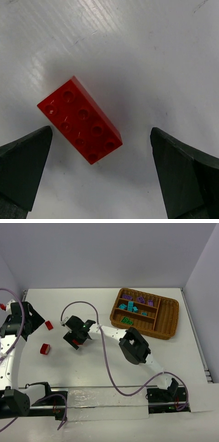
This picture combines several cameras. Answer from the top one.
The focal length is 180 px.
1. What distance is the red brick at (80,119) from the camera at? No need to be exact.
around 13 cm
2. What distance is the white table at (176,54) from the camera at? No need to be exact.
around 14 cm
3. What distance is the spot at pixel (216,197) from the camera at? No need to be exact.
around 6 cm
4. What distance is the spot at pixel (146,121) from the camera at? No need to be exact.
around 15 cm
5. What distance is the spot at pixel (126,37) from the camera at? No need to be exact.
around 13 cm
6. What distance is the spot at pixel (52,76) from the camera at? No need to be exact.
around 13 cm
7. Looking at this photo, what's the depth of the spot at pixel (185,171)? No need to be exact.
around 8 cm
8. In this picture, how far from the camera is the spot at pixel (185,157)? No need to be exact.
around 8 cm
